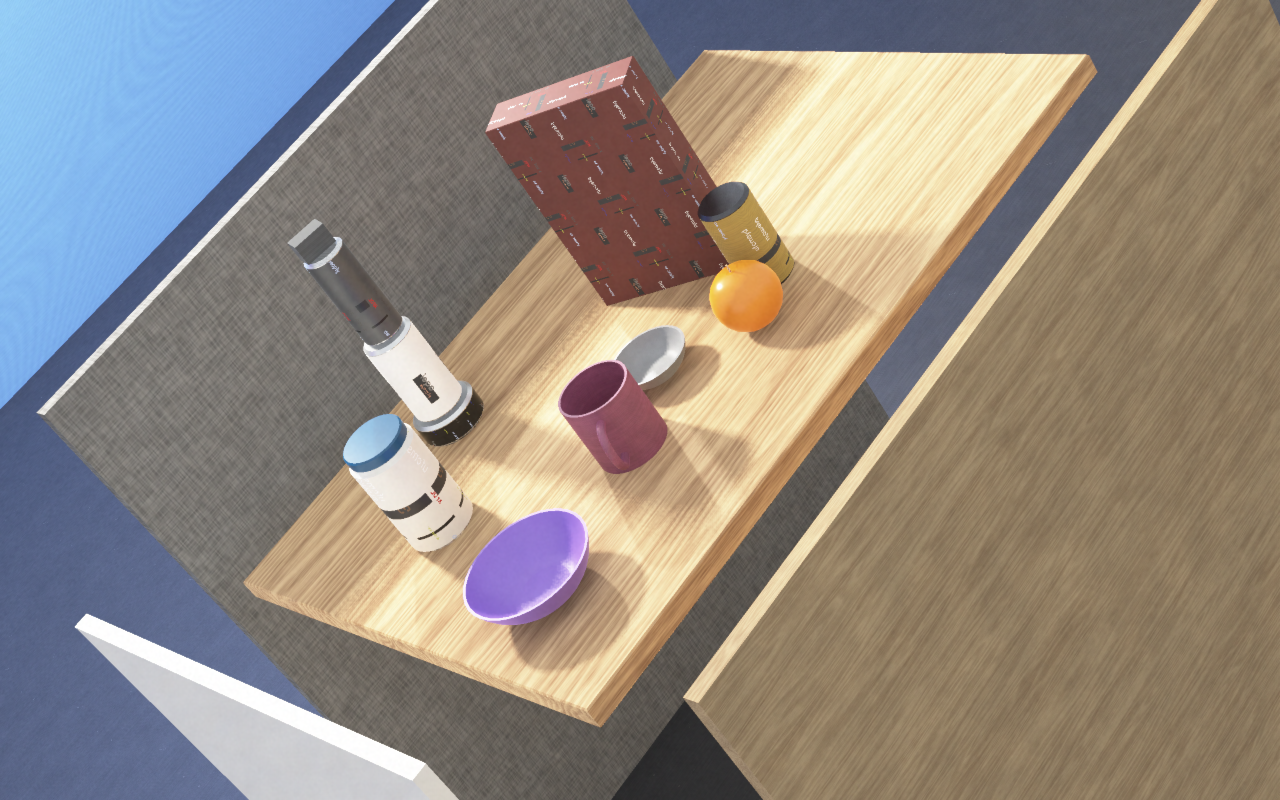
(1) What's the z-distance of the box near (612, 179) from the camera? A rough figure will do.
Solution: Approx. 252 cm
(2) Can you see whether the bowl near (528, 568) or the spot at pixel (864, 395) is farther from the camera?
Solution: The spot at pixel (864, 395)
(3) distance from camera to the jar near (407, 483)? A rough figure will do.
Solution: Approx. 241 cm
(4) Estimate the camera's range to the can near (355, 294). A rough figure will do.
Solution: Approx. 250 cm
(5) Find the distance between the spot at pixel (139, 154) and the camera. A rough figure will do.
Solution: Approx. 550 cm
(6) distance the bowl near (528, 568) and the box near (612, 179)
A rough figure will do.
Solution: Approx. 48 cm
